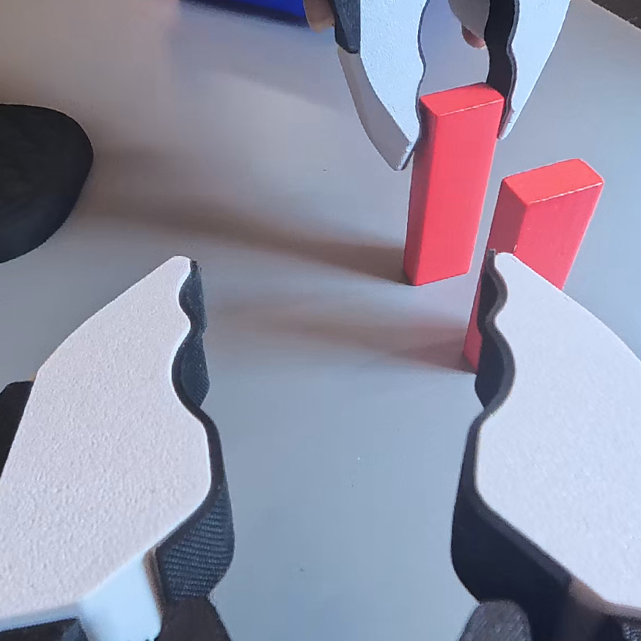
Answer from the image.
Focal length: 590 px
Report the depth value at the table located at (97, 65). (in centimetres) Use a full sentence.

Seen from the camera, the table located at (97, 65) lies at a depth of 42.1 centimetres.

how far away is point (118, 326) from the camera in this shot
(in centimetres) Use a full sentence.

Measured from the camera, point (118, 326) is 10.4 centimetres away.

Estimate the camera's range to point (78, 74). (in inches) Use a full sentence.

Looking through the camera, point (78, 74) is about 16.2 inches away.

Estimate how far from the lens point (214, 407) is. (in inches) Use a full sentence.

The estimated depth of point (214, 407) from the camera is 9.4 inches.

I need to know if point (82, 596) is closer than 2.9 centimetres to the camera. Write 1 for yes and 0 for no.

0

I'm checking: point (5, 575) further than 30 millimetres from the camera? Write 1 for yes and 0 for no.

1

